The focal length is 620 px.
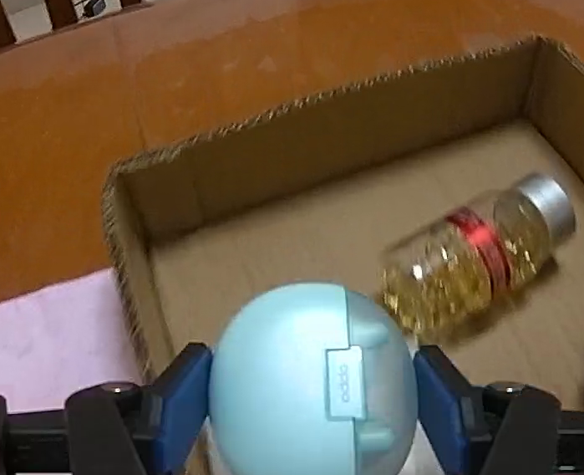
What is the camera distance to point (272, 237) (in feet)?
1.063

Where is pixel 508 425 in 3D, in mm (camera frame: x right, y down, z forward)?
(34, 30, 91)

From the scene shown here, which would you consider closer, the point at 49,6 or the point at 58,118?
the point at 58,118

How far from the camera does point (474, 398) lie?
0.114 metres

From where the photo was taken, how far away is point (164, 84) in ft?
1.377

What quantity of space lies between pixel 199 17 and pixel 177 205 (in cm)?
22.2

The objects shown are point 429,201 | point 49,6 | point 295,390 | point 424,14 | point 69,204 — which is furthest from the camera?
point 49,6

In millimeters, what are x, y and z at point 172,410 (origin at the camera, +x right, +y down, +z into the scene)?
(-23, 33, 113)

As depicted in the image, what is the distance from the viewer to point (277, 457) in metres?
0.128

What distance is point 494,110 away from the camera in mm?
348

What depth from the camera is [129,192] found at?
0.287 metres

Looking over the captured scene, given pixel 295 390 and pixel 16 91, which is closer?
pixel 295 390

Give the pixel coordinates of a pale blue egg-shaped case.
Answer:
(313, 397)

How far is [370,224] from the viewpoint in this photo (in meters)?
0.325

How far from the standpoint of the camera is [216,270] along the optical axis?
12.34 inches

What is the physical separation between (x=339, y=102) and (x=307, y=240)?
0.237 ft

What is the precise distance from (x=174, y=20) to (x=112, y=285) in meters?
0.241

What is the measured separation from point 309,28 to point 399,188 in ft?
0.573
